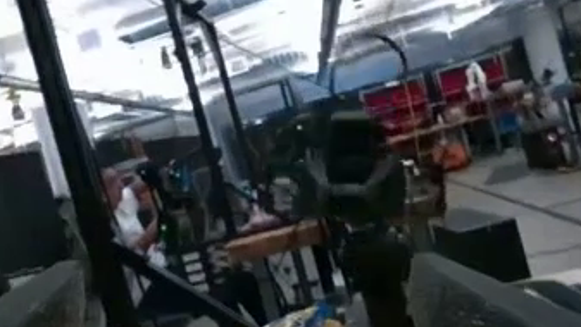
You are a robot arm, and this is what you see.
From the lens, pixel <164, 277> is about 0.81 meters away.
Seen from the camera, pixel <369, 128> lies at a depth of 0.64 meters.
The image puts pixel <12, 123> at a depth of 4.25 meters.
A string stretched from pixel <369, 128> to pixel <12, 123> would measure 4.31 meters.
